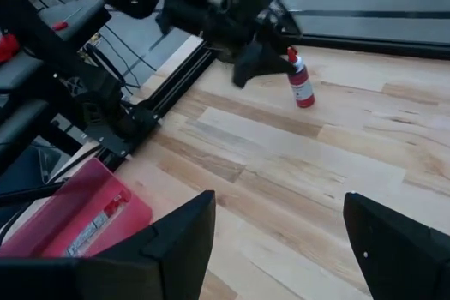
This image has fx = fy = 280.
Horizontally, the red cap at (291,52) is offset from the gripper to the right.
The small bottle at (299,78) lies to the gripper's right.
The approach-axis offset between the TCP and the small bottle at (299,78) is 0.382 metres.
Along where the gripper points, the separation between its tips and the red cap at (291,52) is 0.384 metres.
Seen from the wrist camera, the small bottle at (299,78) sits off the gripper axis vertically, at 0.013 metres up.
